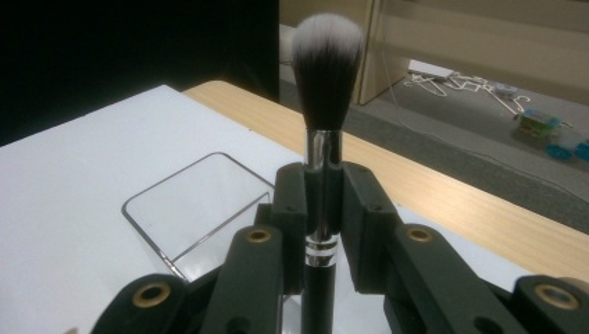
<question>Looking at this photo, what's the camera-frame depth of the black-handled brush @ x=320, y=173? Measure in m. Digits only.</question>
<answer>0.09</answer>
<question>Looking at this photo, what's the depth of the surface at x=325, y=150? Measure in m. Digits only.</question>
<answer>0.09</answer>
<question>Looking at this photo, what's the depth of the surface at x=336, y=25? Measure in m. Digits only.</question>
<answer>0.08</answer>
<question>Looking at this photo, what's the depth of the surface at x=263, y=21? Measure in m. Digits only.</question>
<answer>1.28</answer>
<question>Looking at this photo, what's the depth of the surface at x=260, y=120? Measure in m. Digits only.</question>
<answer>0.43</answer>
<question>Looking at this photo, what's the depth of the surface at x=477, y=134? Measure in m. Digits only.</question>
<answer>1.59</answer>
